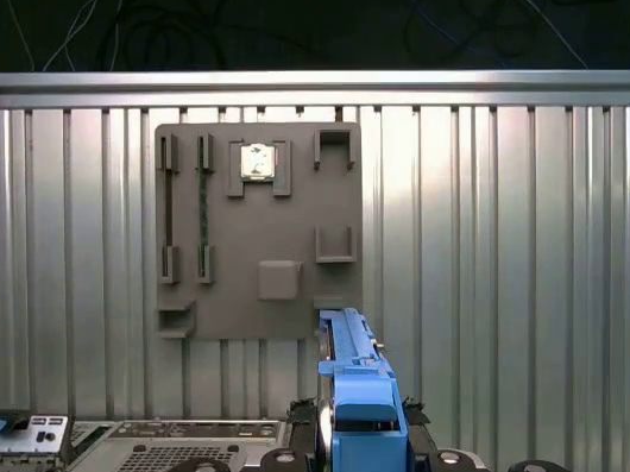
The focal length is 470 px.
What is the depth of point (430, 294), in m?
0.482
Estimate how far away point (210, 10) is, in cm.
126.5
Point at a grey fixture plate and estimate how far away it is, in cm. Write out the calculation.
Location: (258, 231)
Edge pixels: (256, 123), (262, 344)
Span in pixels = sqrt((262 - 256)^2 + (344 - 123)^2) = 221 px
True span: about 22.4 cm
Depth = focal length * true span / span in pixels = 470 * 22.4 / 221 = 47.6 cm
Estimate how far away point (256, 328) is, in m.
0.475
